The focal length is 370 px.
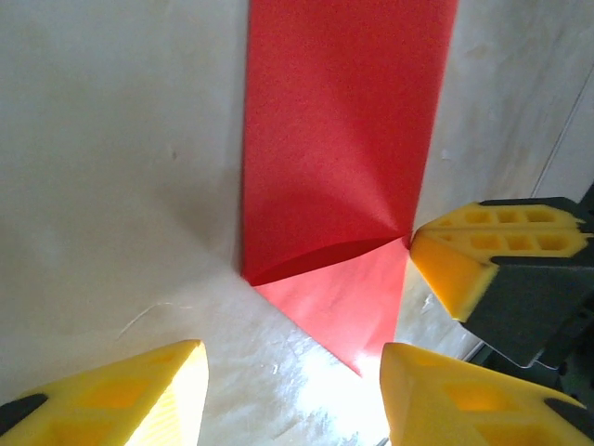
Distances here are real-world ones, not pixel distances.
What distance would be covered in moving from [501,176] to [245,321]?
21.5cm

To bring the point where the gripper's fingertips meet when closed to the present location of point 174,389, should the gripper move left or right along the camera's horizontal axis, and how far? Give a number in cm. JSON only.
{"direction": "left", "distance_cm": 2.4}

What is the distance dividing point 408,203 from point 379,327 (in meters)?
0.064

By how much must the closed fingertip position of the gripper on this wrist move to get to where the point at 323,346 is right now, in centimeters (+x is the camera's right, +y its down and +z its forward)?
(1.3, 1.5, 5.8)

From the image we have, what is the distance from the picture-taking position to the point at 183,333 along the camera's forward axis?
9.8 cm

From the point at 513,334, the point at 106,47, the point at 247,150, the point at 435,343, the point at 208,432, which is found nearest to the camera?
the point at 106,47

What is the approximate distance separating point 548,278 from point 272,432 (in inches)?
4.75

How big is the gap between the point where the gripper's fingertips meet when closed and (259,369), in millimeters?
39

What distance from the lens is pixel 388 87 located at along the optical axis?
0.125m

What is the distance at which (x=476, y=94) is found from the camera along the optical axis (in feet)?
0.582

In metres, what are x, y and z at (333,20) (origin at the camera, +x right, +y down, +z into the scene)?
(0.012, -0.056, 0.099)

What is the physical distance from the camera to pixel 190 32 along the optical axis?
74 millimetres

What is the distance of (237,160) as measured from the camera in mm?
92

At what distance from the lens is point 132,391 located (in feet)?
0.237

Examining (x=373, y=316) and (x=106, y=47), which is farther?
(x=373, y=316)

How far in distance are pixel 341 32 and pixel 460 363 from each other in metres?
0.090

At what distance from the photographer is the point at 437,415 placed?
0.061m

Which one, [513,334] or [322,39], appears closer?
[322,39]

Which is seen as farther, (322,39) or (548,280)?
(548,280)

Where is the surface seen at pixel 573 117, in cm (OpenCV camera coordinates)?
(25.5, -9.8, 32.7)

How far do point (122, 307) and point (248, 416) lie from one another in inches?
2.89

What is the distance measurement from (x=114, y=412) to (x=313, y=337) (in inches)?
3.65

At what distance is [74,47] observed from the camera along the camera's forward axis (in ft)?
0.201

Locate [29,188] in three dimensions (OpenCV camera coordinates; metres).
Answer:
(-0.046, -0.007, 0.063)

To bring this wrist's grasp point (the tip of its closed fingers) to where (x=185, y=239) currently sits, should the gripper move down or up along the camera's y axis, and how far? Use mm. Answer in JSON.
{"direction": "up", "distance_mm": 31}

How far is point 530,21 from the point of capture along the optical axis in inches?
7.67

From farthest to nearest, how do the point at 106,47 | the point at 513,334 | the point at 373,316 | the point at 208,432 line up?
the point at 373,316
the point at 513,334
the point at 208,432
the point at 106,47
